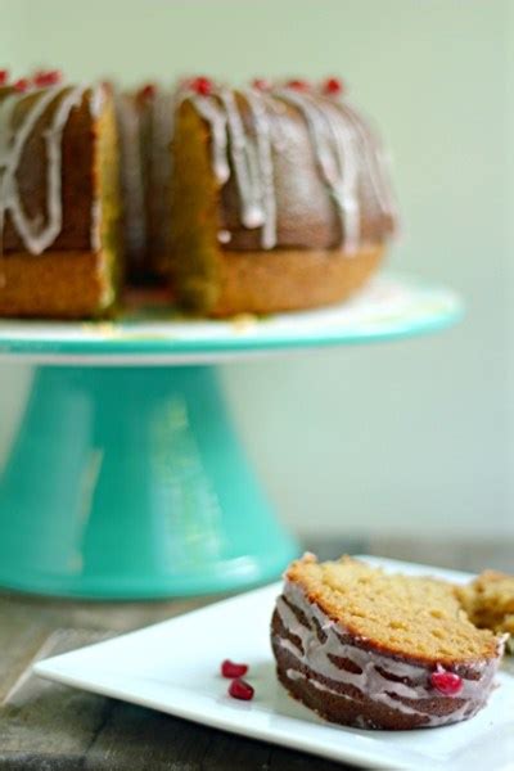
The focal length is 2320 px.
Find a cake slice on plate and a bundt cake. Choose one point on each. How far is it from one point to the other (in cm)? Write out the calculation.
Cake slice on plate: at (379, 648), depth ≈ 78.1 cm
Bundt cake: at (275, 197), depth ≈ 99.2 cm
Offset in the image plane ≈ 17.2 cm
Depth offset = 99.2 - 78.1 = 21.1 cm
Straight-line distance = √(offset in the image plane² + depth offset²) = √(17.2² + 21.1²) = 27.2 cm
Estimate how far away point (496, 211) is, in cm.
117.9
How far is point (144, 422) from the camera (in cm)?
101.3
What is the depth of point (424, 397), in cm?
120.6
